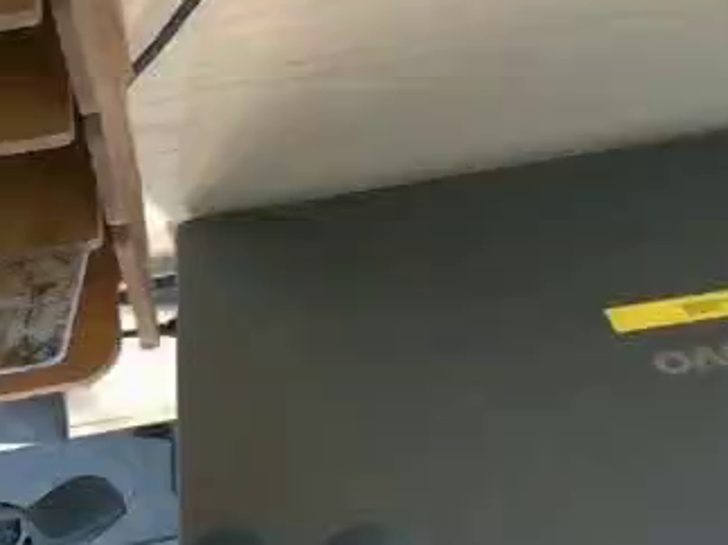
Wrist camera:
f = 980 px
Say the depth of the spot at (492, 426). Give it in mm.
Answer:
294
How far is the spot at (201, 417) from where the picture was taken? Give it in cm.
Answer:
31
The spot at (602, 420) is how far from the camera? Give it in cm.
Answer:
29
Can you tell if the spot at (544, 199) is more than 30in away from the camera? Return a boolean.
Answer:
false
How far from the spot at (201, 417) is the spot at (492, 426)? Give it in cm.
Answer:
9
